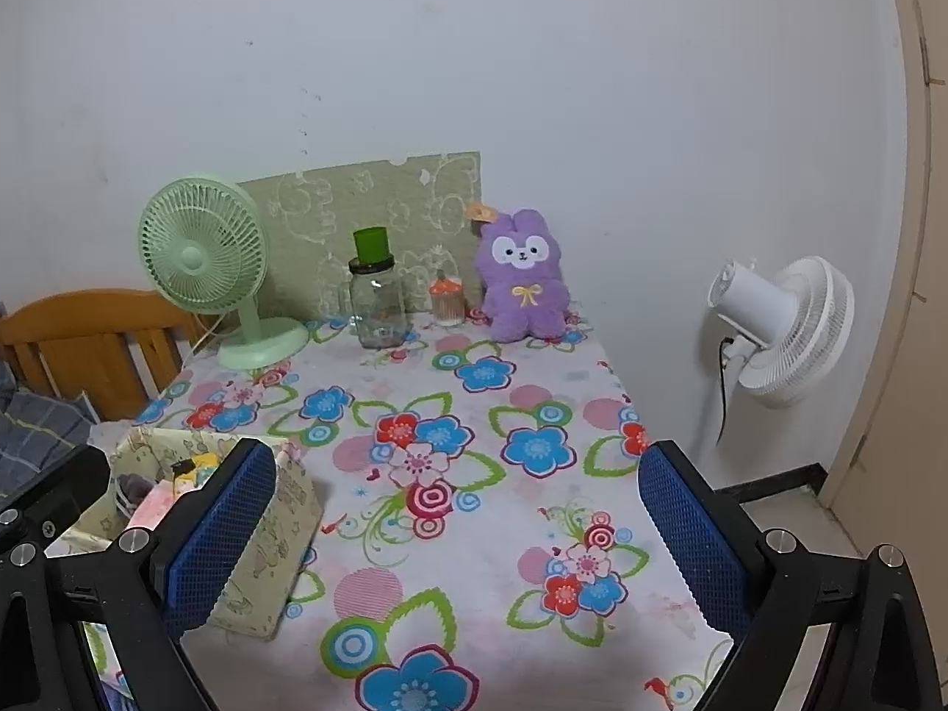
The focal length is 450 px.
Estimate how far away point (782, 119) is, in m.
0.667
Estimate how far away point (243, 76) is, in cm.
66.6
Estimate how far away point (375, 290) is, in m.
0.684
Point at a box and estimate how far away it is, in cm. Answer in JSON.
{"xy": [268, 548], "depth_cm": 28.9}
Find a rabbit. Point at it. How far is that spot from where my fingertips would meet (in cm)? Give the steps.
Where the fingertips would meet: pixel (459, 441), depth ≈ 12.9 cm
Rabbit: pixel (525, 278), depth ≈ 68.7 cm
Forward = object depth - fingertip depth = 68.7 - 12.9 = 55.8 cm
Right of the fingertips ≈ 10.5 cm
Down from the fingertips ≈ -9.4 cm
Straight-line distance = sqrt(forward^2 + right^2 + down^2) = sqrt(55.8^2 + 10.5^2 + (-9.4)^2) = 57.6 cm
